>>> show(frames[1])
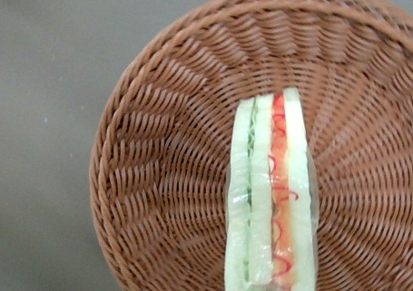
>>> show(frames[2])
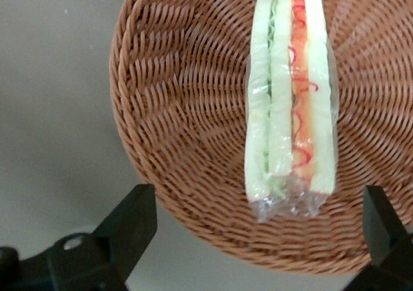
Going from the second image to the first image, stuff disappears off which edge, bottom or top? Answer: bottom
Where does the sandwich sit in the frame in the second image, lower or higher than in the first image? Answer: higher
